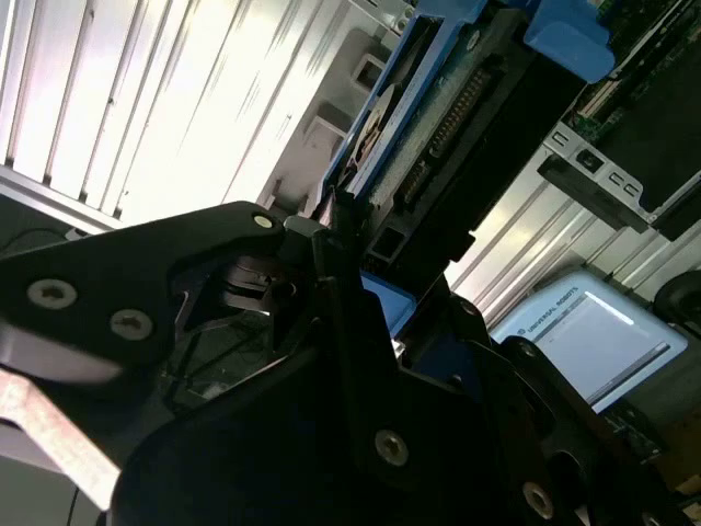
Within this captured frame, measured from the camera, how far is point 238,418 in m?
0.066

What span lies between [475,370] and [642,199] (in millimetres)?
289

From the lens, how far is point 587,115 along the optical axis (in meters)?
0.421

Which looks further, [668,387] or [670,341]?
[668,387]

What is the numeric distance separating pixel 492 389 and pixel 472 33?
89 millimetres

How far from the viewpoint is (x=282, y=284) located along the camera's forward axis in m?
0.110

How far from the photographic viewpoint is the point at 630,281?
0.549 m

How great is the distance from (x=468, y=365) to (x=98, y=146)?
0.497m

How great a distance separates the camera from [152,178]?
0.484m

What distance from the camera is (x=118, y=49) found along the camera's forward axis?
41.6cm

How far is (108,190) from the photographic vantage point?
491 mm

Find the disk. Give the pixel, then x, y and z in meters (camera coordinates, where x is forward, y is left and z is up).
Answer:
(459, 122), at (0.107, -0.027, 0.034)

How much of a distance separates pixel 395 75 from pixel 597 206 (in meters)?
0.243

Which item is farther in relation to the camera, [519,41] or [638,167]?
[638,167]

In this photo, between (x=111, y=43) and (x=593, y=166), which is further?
(x=111, y=43)

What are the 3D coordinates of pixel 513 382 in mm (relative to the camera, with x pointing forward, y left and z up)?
(94, -36, -27)

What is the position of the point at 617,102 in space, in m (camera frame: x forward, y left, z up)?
(0.415, -0.260, 0.153)

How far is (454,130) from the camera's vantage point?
0.354 feet
